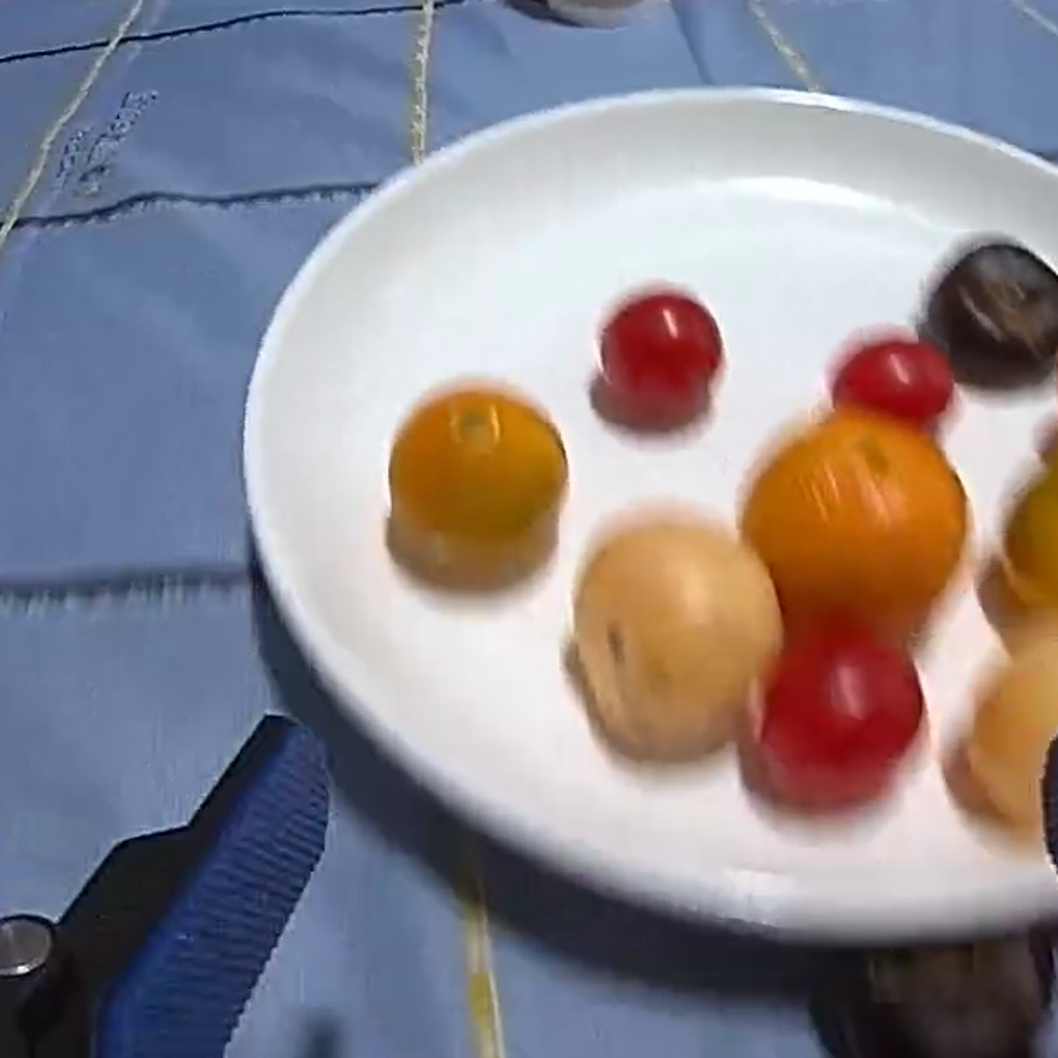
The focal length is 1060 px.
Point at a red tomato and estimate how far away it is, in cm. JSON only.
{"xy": [846, 708], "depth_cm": 17.7}
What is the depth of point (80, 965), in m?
0.069
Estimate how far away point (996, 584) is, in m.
0.232
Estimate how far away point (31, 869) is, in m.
0.172
